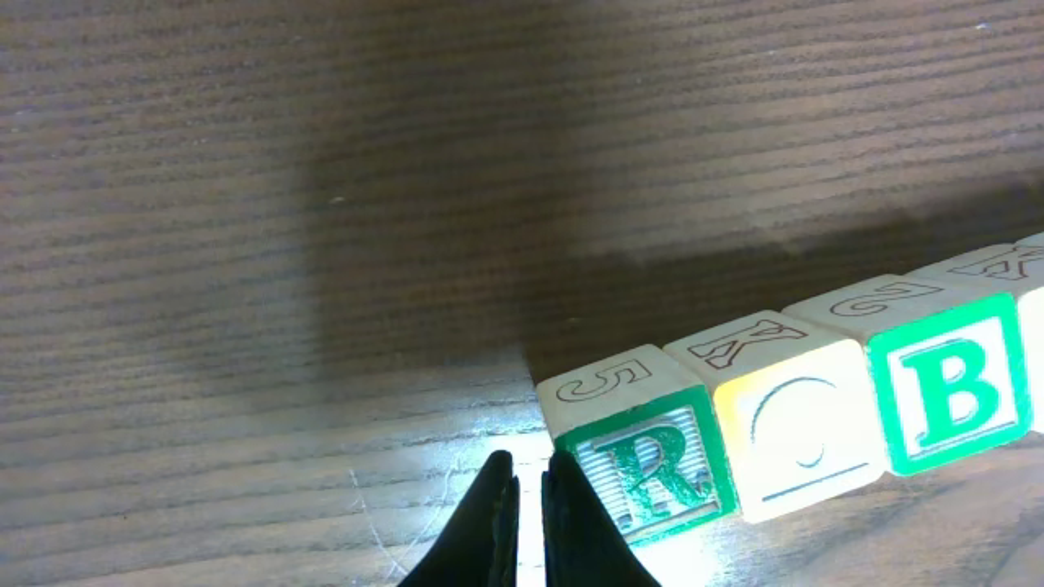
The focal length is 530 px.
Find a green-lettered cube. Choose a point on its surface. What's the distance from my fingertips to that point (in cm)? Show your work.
Where the fingertips would meet: pixel (519, 481), depth ~ 9.5 cm
Green-lettered cube: pixel (933, 326), depth ~ 9.6 cm
Forward = object depth - fingertip depth = 9.6 - 9.5 = 0.1 cm
Right of the fingertips ~ 7.6 cm
Down from the fingertips ~ -2.8 cm
Total distance = sqrt(forward**2 + right**2 + down**2) = sqrt(0.1**2 + 7.6**2 + (-2.8)**2) = 8.1 cm
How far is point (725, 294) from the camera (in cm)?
12.4
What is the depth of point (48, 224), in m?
0.110
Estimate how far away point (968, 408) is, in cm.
9.8
